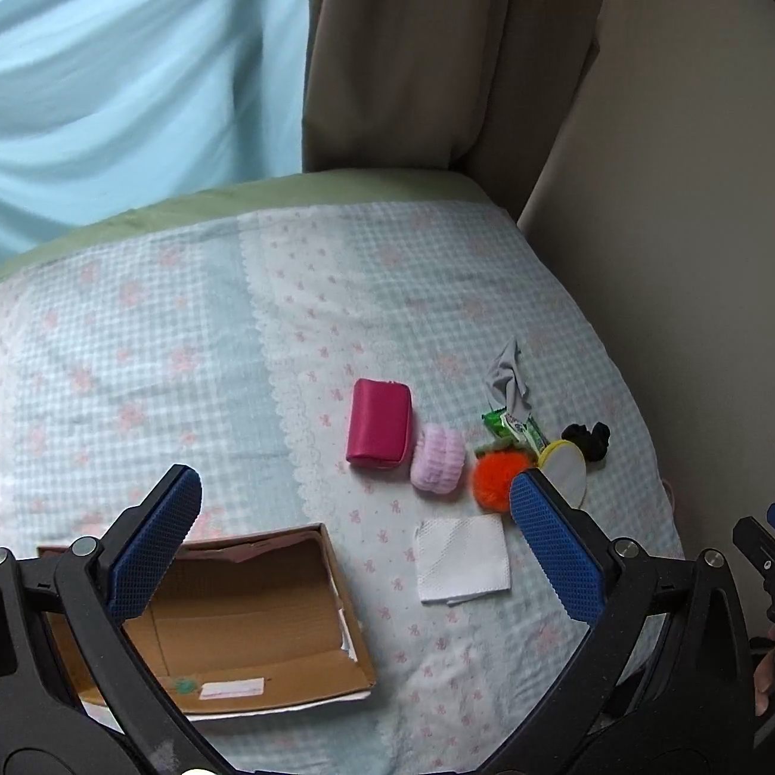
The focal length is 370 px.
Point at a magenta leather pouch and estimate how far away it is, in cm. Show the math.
Location: (381, 412)
Edges: (376, 467), (386, 382)
Apparent size = √((386 - 376)² + (467 - 382)²) = 86 px
Real size ≈ 10.2 cm
Distance = focal length · real size / apparent size = 370 · 10.2 / 86 = 43.9 cm
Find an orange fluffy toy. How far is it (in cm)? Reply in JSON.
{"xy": [494, 472], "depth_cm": 38.4}
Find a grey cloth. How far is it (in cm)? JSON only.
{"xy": [507, 388], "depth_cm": 46.1}
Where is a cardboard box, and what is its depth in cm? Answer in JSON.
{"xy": [249, 625], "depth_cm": 31.8}
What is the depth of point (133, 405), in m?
0.42
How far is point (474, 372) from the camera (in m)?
0.50
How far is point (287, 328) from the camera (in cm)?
50.3
